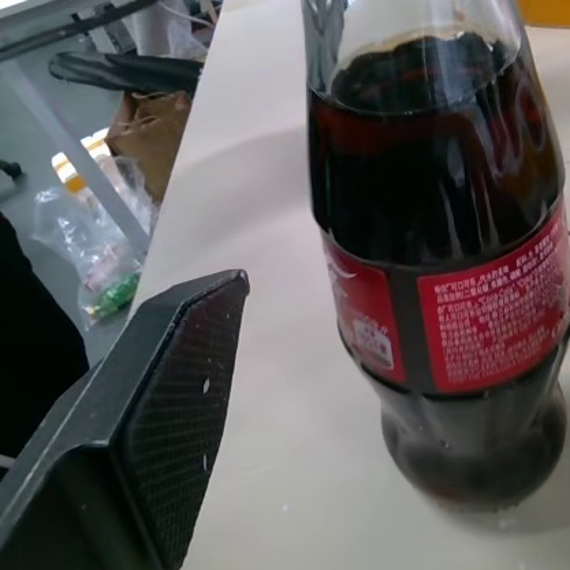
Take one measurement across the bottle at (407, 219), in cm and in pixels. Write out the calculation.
Actual span ~ 4.5 cm
Edge pixels: (321, 228), (563, 204)
Span in the image = sqrt((563 - 321)**2 + (228 - 204)**2) = 243 px
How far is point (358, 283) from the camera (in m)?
0.104
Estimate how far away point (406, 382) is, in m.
0.112
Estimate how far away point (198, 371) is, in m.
0.076
